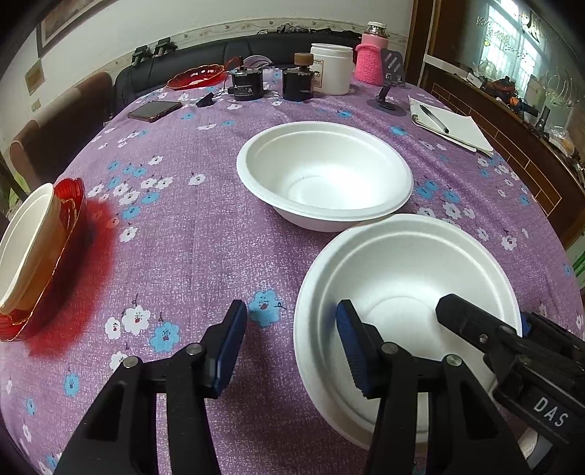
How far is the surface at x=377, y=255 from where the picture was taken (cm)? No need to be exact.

13cm

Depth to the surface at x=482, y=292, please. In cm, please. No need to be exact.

10cm

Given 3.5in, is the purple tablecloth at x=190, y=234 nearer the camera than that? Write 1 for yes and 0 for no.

0

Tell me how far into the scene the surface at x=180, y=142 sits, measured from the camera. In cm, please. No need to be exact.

25cm

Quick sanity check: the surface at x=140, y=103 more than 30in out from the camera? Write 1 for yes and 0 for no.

0

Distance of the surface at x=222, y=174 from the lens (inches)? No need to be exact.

8in

